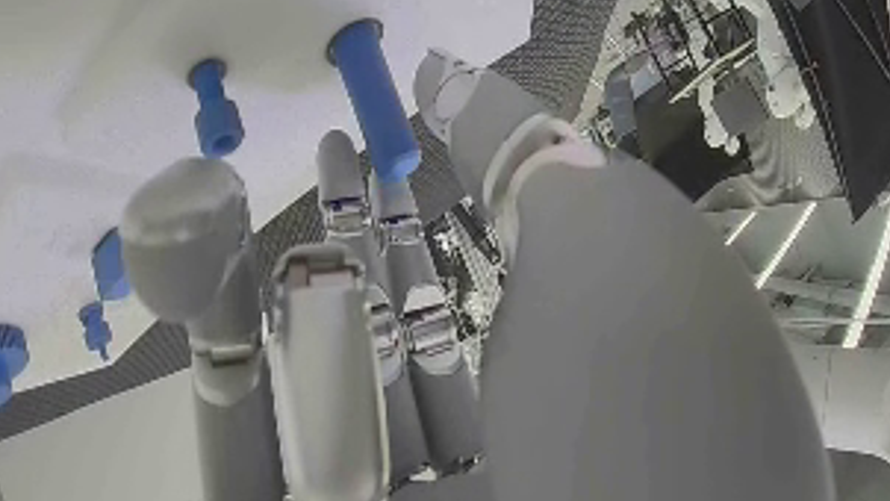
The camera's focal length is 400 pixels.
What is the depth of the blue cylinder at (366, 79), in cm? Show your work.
Actual span ≈ 4.7 cm
Edges: (349, 24), (397, 179)
Span in pixels = √((397 - 349)² + (179 - 24)²) = 162 px
Distance from the camera = focal length · actual span / span in pixels = 400 · 4.7 / 162 = 11.6 cm
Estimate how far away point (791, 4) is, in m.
1.535
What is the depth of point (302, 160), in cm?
18.6
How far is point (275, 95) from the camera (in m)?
0.127
